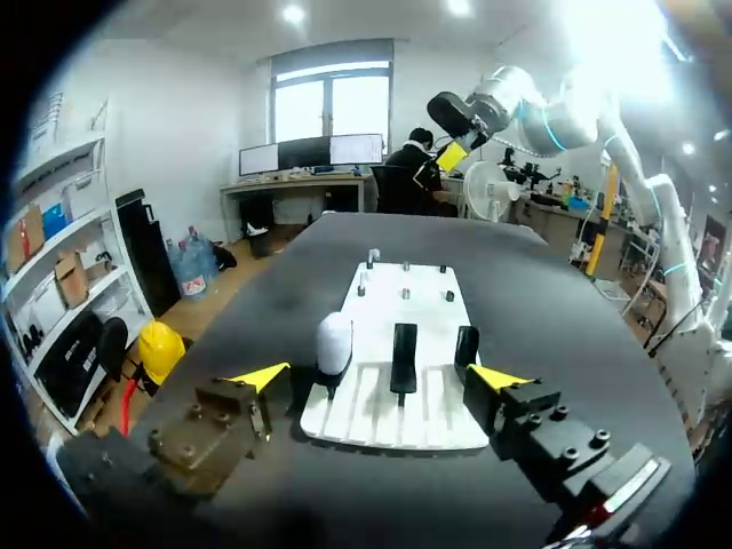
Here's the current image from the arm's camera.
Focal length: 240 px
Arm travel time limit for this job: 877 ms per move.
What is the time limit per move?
877 ms
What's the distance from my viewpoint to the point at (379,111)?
About 240.1cm.
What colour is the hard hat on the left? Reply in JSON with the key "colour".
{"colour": "yellow"}
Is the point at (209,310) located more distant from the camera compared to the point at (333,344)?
Yes.
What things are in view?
A white board with pegs and slots on a dark table, gripper jaws with yellow tips, a robot arm, monitors, a fan, shelves, water bottles and a seated person.
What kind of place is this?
An indoor lab or workshop
